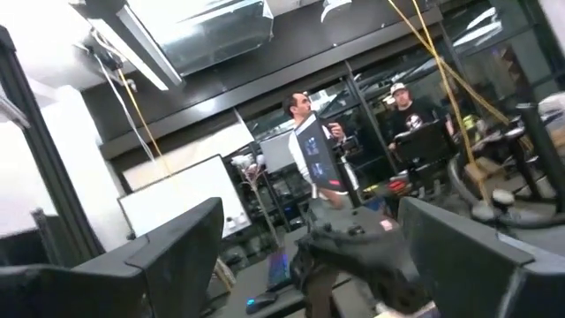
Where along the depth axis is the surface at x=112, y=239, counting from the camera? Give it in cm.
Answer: 307.2 centimetres, roughly.
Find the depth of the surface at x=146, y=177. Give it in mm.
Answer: 3569 millimetres, roughly.
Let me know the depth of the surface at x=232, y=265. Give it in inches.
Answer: About 141.6 inches from the camera.
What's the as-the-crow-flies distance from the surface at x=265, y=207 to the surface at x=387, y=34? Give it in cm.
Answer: Looks like 272.4 centimetres.
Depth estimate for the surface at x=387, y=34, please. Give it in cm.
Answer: 368.8 centimetres.
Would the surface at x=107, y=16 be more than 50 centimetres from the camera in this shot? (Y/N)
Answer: Y
